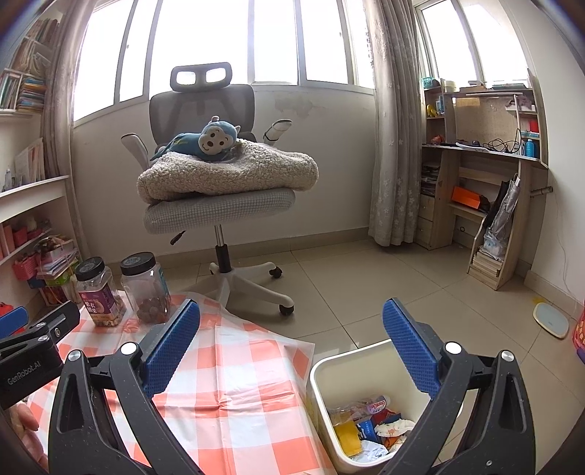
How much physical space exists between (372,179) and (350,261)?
635mm

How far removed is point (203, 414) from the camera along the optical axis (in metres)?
0.254

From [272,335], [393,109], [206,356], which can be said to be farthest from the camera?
[393,109]

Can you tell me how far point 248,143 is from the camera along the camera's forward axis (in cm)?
66.7

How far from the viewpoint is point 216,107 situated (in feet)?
3.041

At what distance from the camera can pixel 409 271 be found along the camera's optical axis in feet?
3.752

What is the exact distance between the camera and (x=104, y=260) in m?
1.135

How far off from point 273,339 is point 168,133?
0.939m

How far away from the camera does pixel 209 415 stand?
254 millimetres

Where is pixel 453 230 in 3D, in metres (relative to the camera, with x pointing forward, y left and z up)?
(1.392, -1.218, 0.062)

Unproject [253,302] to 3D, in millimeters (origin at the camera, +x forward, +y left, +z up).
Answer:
(973, 173, -285)

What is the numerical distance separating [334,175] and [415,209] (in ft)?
1.951

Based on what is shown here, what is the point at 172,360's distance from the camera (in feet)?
0.223

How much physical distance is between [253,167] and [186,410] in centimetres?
58.8

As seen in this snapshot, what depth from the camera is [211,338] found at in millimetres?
422

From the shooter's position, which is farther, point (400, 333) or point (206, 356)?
point (206, 356)

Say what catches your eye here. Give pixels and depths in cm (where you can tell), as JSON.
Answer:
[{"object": "scale", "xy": [552, 320]}, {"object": "cream trash bin", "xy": [331, 369], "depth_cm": 36.4}]

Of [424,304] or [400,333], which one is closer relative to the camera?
[400,333]
